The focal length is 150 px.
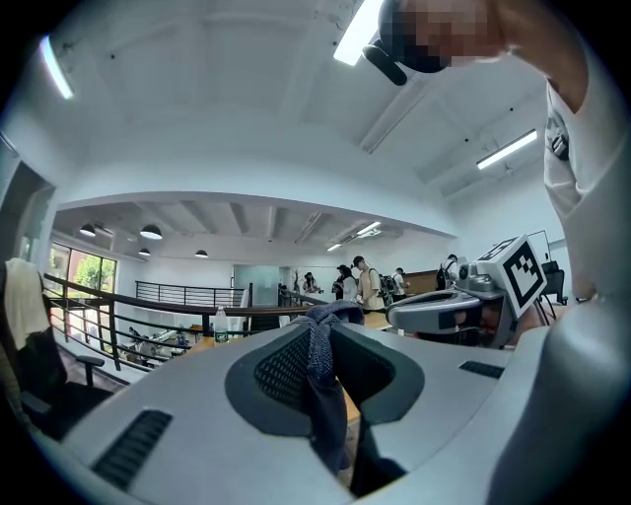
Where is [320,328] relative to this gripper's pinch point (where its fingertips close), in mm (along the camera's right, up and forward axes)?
(-4, -8, 1)

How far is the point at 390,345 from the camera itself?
0.07m

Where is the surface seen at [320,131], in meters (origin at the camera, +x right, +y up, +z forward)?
(0.087, 1.898, 1.976)

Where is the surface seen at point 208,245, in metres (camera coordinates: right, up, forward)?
(-4.338, 0.270, 5.294)

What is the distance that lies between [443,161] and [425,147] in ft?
2.02

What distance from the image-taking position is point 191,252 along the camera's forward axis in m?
5.02

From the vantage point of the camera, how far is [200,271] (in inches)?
202.11

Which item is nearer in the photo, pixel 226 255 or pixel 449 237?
pixel 449 237

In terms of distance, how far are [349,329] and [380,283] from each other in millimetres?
2298

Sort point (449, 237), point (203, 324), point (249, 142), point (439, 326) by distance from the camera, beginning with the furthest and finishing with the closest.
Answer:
point (449, 237), point (249, 142), point (203, 324), point (439, 326)

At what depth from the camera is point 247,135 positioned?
62.93 inches

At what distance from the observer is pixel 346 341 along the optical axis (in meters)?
0.09

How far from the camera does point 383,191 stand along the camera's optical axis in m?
2.12

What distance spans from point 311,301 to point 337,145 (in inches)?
97.28

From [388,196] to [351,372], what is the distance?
253.6cm

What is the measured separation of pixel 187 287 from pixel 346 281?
6.04m

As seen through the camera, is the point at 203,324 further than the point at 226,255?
No

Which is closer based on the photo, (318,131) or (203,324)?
(203,324)

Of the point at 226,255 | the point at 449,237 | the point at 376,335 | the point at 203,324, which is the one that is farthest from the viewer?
the point at 226,255

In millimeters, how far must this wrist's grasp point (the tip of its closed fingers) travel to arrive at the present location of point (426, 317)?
113

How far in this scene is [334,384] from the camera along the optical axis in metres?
0.09

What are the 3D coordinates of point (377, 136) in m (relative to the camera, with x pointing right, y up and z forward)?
(0.978, 1.830, 1.916)

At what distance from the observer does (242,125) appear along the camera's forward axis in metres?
1.59

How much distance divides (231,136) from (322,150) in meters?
1.28

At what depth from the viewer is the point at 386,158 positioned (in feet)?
7.77

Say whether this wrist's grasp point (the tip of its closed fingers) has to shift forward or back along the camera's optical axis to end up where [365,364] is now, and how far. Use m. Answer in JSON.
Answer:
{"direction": "back", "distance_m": 0.042}

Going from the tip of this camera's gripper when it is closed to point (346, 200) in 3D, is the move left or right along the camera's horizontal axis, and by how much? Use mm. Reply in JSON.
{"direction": "right", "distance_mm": 391}
